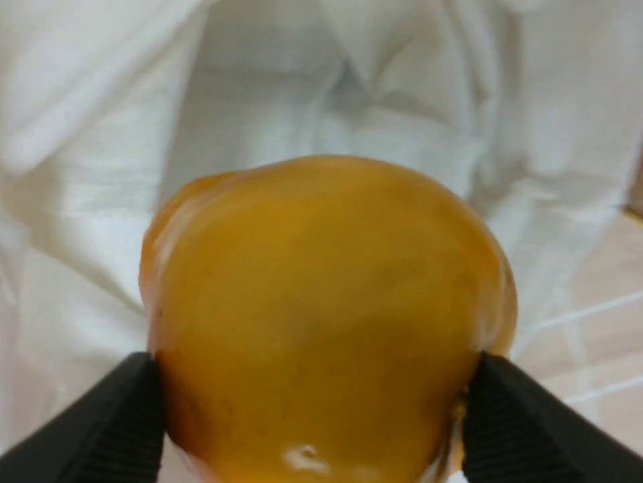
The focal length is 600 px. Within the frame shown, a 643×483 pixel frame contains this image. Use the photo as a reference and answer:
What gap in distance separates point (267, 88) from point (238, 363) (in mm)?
169

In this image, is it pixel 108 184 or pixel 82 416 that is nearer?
pixel 82 416

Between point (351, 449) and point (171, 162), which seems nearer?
point (351, 449)

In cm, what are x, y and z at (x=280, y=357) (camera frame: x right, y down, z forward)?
(-0.7, 2.0, 10.2)

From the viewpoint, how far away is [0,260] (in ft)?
0.866

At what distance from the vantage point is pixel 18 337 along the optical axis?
266 millimetres

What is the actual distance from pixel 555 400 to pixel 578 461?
1.8 cm

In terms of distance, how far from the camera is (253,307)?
10.5 cm

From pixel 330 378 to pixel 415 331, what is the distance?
17mm

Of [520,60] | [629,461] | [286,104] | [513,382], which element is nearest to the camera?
[629,461]

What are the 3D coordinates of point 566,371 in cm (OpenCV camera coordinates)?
(10.9, 5.8, 27.5)

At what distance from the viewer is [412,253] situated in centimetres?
10.8

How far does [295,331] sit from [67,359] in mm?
198

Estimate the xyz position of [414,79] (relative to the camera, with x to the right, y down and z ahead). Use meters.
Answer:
(0.034, -0.059, 0.221)

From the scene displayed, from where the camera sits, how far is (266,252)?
108 millimetres

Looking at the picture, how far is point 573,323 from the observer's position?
0.894 feet

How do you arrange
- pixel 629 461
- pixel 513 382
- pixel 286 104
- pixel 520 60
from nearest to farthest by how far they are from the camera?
pixel 629 461, pixel 513 382, pixel 520 60, pixel 286 104

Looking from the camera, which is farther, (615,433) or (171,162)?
(615,433)

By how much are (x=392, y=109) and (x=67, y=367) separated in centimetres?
17.8

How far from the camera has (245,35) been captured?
24.2cm

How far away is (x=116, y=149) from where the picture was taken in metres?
0.216

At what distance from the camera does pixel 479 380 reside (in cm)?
10.9

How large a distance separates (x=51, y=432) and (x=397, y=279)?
5.9 cm
